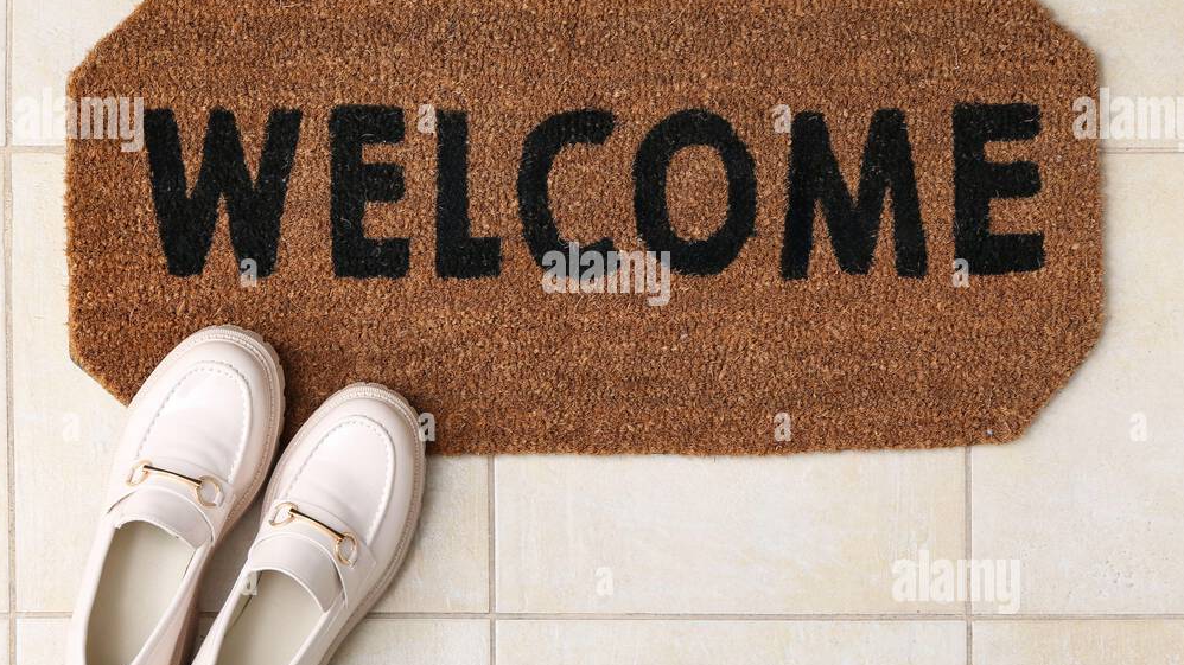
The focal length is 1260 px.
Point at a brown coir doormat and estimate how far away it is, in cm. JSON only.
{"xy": [575, 202], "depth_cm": 82.9}
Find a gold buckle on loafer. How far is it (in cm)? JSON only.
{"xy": [191, 484], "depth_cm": 79.4}
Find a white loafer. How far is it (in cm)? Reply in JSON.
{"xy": [172, 515], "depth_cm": 78.7}
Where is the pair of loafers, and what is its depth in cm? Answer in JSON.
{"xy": [288, 551], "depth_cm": 78.6}
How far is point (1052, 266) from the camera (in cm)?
83.1
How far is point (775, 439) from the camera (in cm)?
83.6
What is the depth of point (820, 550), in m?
0.84
